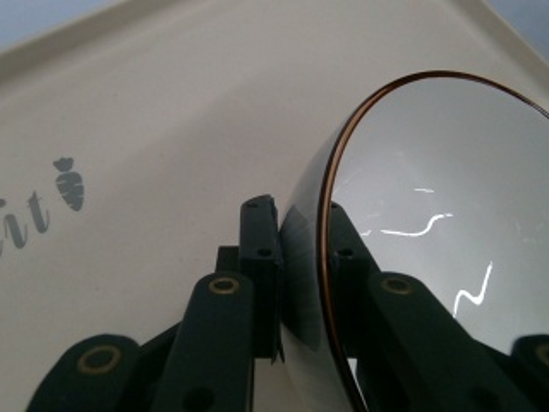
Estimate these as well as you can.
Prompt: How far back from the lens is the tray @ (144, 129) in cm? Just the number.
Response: 14.1

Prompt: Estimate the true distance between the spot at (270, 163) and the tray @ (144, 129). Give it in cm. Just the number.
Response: 5.2

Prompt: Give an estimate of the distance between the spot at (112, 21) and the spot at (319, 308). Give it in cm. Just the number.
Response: 14.0

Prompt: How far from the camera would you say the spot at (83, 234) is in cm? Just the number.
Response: 12.1

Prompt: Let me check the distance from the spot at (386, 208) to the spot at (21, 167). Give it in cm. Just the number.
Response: 12.8

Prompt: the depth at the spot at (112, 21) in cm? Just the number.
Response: 14.4

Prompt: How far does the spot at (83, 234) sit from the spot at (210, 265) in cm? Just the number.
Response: 4.4

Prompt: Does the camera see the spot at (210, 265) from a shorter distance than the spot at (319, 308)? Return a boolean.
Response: false

